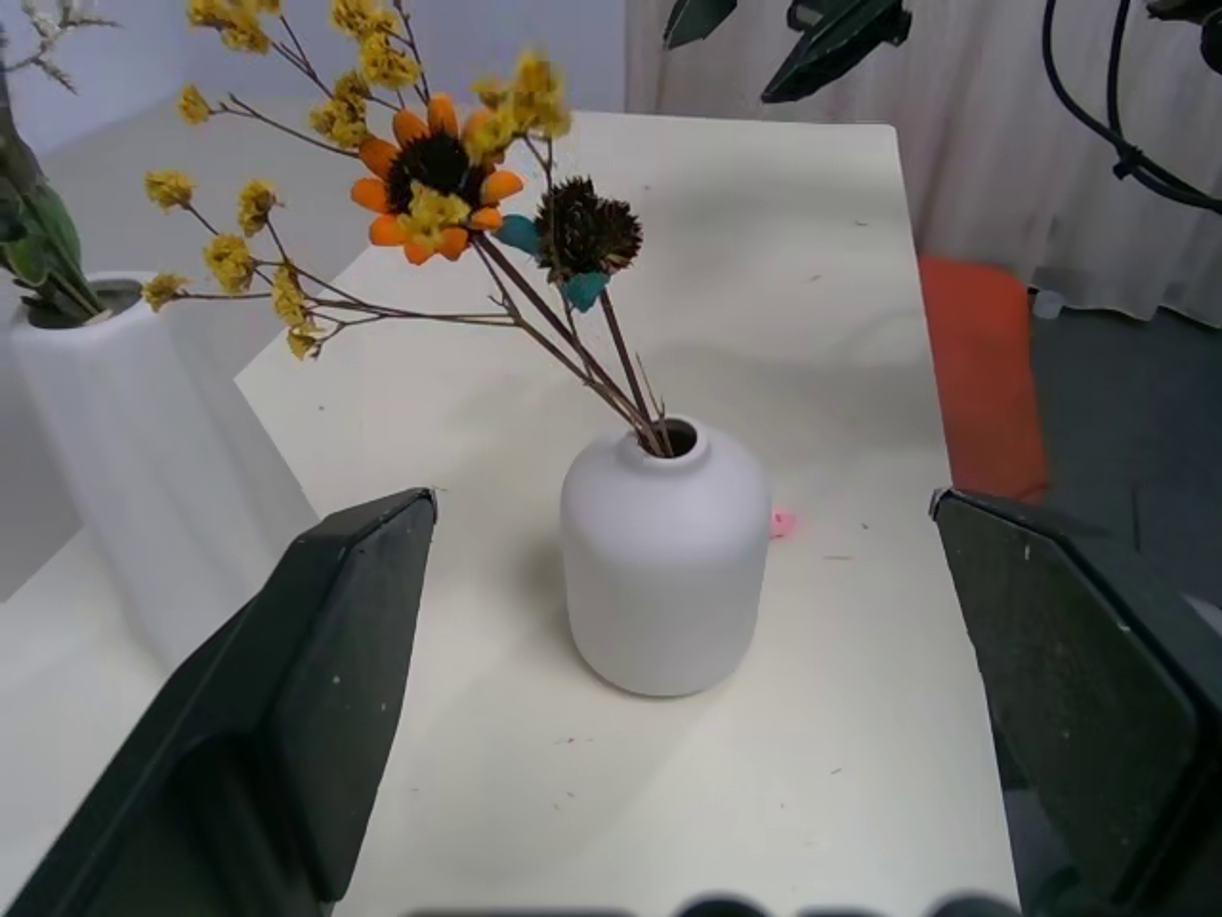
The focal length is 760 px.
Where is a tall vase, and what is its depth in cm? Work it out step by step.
Position in the image: (663, 535)
Edge pixels: (564, 556), (764, 556)
Size in pixels = 764 - 564 = 200 px
True size ≈ 6.4 cm
Depth = focal length * true size / size in pixels = 760 * 6.4 / 200 = 24.3 cm
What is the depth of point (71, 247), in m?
0.202
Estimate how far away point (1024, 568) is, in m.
0.082
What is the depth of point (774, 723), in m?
0.260
